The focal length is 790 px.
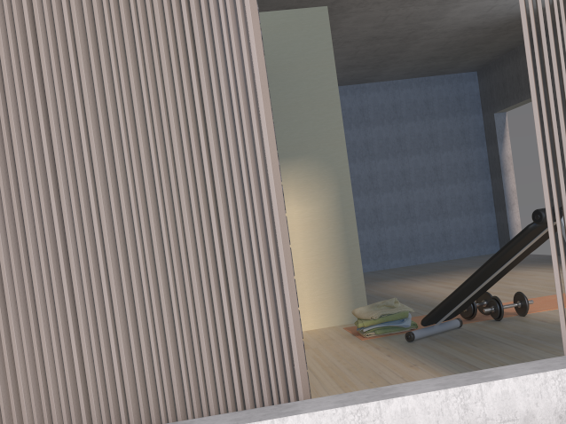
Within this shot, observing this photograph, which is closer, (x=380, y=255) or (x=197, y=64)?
(x=197, y=64)

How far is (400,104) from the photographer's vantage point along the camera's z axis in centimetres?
1170

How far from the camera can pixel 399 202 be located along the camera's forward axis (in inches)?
459

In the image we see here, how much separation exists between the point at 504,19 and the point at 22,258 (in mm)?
7241

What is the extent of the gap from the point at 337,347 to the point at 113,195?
2.90 meters

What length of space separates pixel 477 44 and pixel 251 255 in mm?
7959

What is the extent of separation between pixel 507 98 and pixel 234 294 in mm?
9040

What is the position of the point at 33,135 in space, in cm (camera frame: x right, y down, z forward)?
(-79, -24, 254)

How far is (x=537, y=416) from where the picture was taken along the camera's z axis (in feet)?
8.10

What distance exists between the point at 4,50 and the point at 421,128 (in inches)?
381

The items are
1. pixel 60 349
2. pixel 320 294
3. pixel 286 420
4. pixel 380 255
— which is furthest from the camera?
pixel 380 255

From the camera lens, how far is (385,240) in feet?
38.1

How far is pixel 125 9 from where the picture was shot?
259 cm

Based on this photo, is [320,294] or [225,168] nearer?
[225,168]

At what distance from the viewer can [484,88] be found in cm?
1160

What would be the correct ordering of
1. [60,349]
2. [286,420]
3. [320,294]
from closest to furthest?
[286,420] < [60,349] < [320,294]

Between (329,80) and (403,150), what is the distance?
5621mm

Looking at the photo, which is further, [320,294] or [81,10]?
[320,294]

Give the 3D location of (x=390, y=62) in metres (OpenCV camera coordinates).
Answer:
(1.41, -1.95, 10.27)

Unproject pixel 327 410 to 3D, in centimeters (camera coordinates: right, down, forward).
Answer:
(14, 61, 240)

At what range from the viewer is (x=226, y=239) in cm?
259

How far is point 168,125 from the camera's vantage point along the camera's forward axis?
8.51 feet

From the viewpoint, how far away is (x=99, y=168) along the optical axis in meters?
2.56
